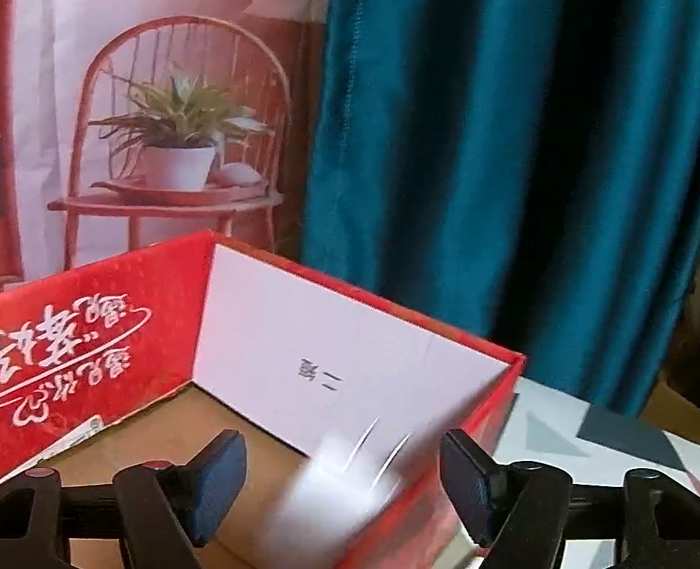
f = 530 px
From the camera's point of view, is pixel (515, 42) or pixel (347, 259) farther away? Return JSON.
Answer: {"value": "pixel (347, 259)"}
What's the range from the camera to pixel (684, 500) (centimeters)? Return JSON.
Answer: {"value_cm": 7.2}
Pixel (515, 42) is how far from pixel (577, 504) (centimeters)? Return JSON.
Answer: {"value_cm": 43.1}
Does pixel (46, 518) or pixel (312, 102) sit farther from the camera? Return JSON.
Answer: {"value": "pixel (312, 102)"}
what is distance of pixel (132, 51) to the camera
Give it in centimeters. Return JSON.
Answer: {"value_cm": 87.0}
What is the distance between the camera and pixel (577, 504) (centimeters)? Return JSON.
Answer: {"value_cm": 8.3}
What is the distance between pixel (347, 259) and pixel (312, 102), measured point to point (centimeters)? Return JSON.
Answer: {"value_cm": 57.9}
